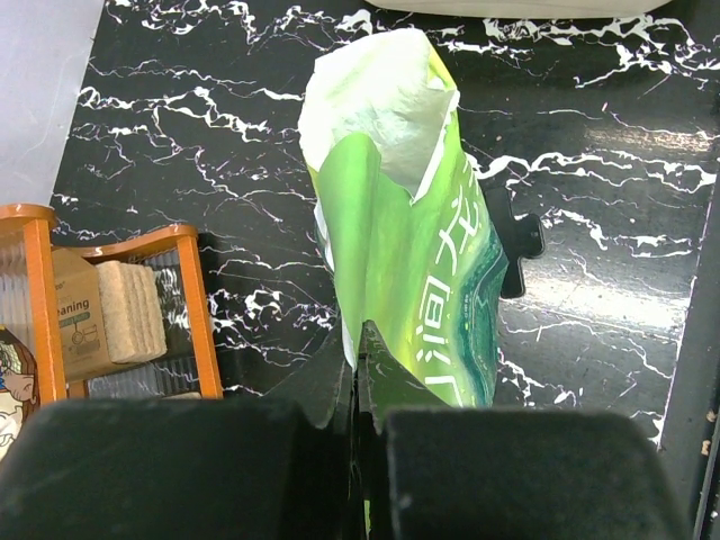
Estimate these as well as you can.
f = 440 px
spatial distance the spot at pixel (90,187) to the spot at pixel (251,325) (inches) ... 11.2
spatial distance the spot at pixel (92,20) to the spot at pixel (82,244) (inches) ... 11.4
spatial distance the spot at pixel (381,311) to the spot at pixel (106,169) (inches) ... 20.3
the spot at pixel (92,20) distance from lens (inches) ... 21.9
